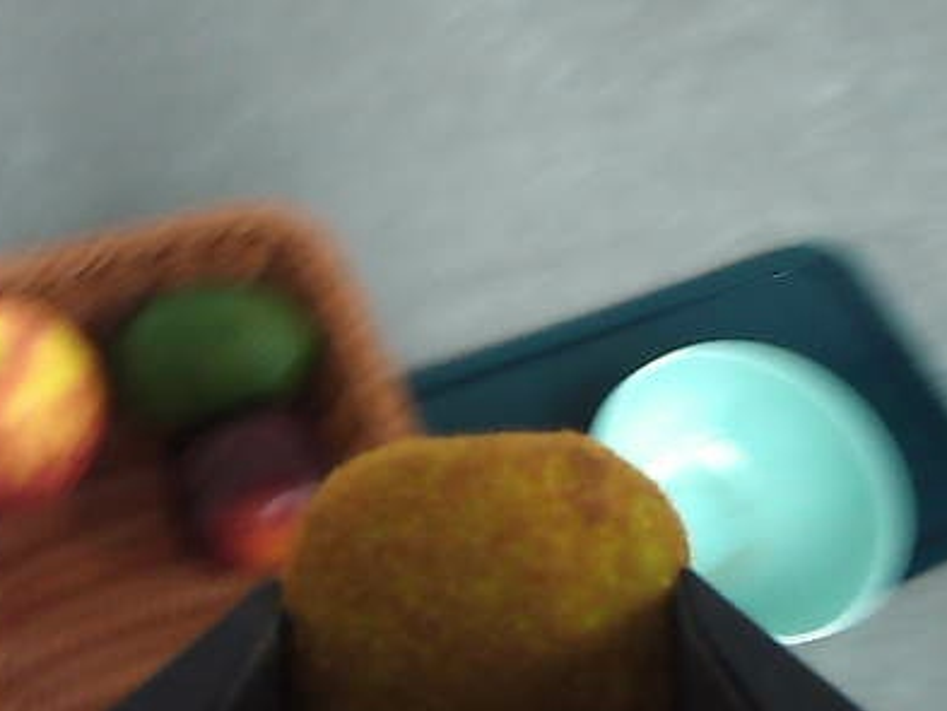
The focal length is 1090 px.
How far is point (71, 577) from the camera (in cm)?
40.9
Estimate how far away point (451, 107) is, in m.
0.55
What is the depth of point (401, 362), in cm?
47.9
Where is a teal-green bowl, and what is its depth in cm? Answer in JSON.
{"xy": [784, 476], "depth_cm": 47.1}
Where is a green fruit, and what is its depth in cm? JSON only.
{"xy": [206, 350], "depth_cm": 39.8}
